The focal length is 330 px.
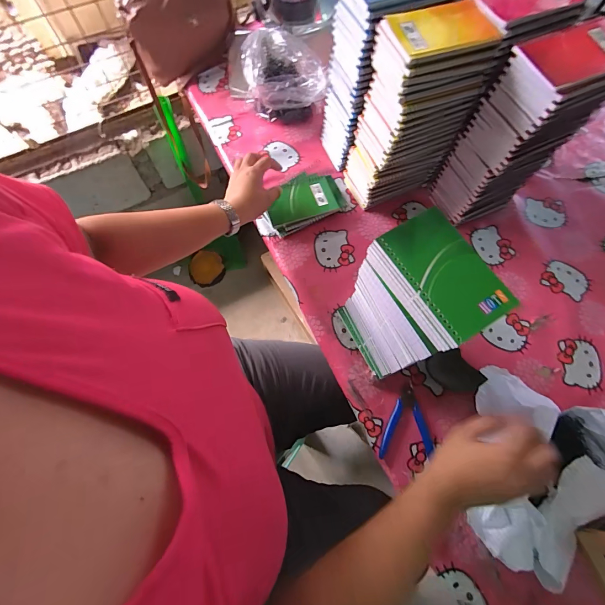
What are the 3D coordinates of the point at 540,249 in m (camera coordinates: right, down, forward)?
(0.452, -0.101, 0.623)

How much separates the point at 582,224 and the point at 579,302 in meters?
0.17

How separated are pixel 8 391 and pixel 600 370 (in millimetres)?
748

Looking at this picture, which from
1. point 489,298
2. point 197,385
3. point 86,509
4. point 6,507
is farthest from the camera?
point 489,298

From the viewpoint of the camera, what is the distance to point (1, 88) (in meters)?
0.77

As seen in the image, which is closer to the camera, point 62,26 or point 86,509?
point 86,509

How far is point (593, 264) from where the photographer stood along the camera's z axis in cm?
61.1

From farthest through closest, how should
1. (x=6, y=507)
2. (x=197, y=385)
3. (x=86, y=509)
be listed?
(x=197, y=385) → (x=86, y=509) → (x=6, y=507)

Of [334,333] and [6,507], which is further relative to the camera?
[334,333]

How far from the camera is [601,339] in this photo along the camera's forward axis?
1.840 feet

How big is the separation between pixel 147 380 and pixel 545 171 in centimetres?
82.4

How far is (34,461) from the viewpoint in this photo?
0.16m

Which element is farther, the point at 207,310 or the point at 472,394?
the point at 472,394

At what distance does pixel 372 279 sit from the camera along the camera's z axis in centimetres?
39.5

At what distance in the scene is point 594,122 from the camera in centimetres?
72.2

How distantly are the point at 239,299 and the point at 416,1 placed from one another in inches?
42.13

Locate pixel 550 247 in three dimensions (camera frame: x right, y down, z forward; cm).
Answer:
(47.2, -10.6, 62.4)

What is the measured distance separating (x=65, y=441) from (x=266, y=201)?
1.487 feet

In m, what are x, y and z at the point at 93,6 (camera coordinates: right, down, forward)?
(-0.440, -0.621, 0.689)

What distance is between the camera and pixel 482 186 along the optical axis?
539 mm

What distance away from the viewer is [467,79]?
1.471 feet

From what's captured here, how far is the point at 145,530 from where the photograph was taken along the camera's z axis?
179 millimetres

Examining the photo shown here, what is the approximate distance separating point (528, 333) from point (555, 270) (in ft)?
0.47
